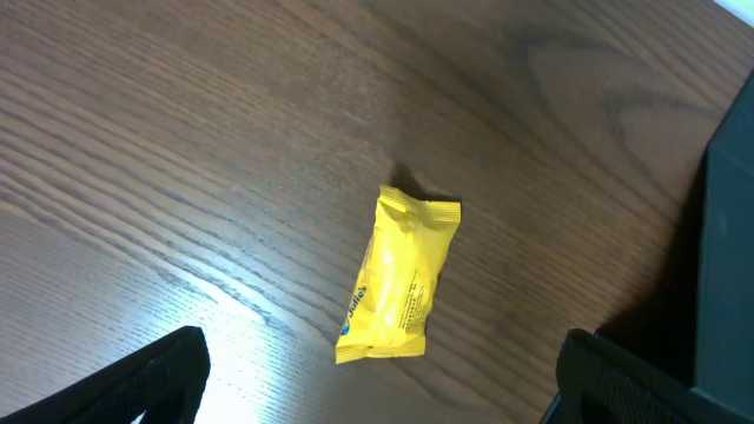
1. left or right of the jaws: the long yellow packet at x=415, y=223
Right for the long yellow packet at x=415, y=223.
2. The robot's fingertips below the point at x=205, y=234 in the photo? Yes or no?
Yes.
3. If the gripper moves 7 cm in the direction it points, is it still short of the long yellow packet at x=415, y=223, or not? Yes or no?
yes
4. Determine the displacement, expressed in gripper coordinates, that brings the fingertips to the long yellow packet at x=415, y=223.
Go 2.2 cm to the right, 3.9 cm down and 14.1 cm forward.
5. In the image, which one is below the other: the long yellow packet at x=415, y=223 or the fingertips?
The fingertips appear below the long yellow packet at x=415, y=223 in the image.
